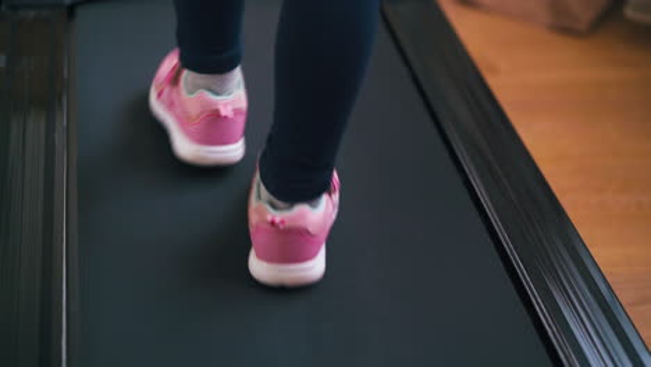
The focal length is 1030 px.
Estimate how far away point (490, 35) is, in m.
1.36
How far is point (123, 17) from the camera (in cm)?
121.7
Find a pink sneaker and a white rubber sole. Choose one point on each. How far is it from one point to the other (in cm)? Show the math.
Pink sneaker: pixel (198, 118), depth ≈ 100.7 cm
White rubber sole: pixel (191, 146), depth ≈ 102.8 cm
Difference across the image ≈ 2.8 cm
Depth difference = 102.8 - 100.7 = 2.1 cm
Distance = sqrt(difference across the image^2 + depth difference^2) = sqrt(2.8^2 + 2.1^2) = 3.5 cm
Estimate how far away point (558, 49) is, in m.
1.34
